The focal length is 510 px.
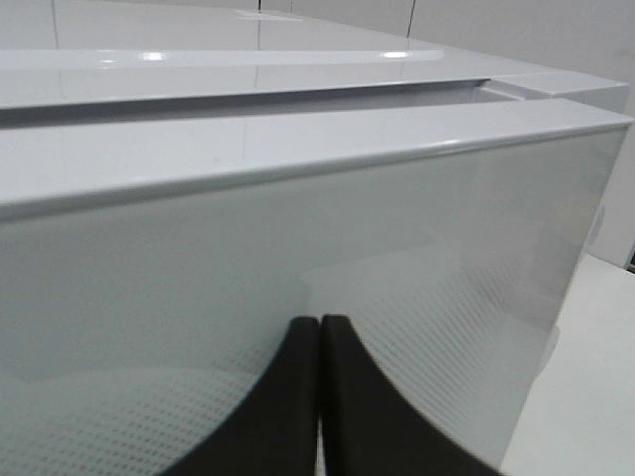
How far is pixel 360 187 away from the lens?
0.11m

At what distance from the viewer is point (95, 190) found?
8.1 centimetres

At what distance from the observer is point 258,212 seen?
10.1 centimetres

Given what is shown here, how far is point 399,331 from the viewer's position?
14.6cm

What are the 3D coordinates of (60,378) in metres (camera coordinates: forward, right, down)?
(0.091, -0.044, 0.024)

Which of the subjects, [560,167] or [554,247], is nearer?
[560,167]

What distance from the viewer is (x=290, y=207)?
0.343ft

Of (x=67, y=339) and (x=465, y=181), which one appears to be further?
(x=465, y=181)

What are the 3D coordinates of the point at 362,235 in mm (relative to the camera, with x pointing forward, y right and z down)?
(120, 11, -1)

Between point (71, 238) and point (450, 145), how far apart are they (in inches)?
3.40

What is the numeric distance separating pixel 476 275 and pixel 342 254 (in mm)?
59

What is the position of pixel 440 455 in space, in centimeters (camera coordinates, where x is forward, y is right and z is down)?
(6.8, 1.6, 2.8)

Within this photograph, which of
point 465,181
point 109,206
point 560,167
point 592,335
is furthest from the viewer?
point 592,335

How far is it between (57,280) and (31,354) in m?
0.01

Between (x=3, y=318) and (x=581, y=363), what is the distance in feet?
1.51

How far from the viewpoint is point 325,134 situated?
0.12 metres

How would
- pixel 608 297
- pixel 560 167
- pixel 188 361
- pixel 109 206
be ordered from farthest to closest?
1. pixel 608 297
2. pixel 560 167
3. pixel 188 361
4. pixel 109 206

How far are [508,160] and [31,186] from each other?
116mm

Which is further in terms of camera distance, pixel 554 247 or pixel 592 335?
pixel 592 335

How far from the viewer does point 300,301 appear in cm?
11.7

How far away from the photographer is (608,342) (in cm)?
46.9

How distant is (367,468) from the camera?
0.211ft

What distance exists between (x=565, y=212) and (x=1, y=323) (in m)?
0.16
